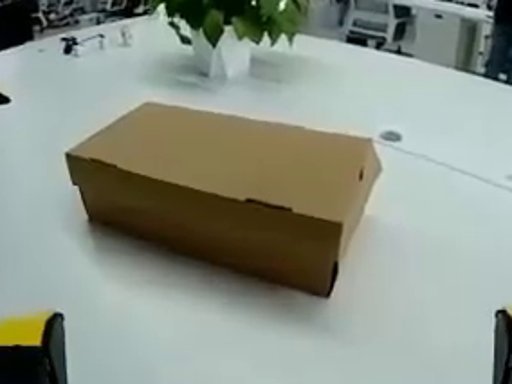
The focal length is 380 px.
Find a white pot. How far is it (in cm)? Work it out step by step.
Location: (226, 62)
Edge pixels: (196, 56), (251, 53)
Size in the image = sqrt((251 - 196)^2 + (56 - 53)^2) = 55 px
True size: about 13.7 cm
Depth = focal length * true size / size in the image = 380 * 13.7 / 55 = 94.7 cm
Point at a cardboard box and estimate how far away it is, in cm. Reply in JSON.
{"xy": [253, 197], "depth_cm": 30.6}
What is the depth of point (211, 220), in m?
0.328
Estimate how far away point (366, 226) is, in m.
0.416
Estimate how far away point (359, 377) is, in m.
0.249
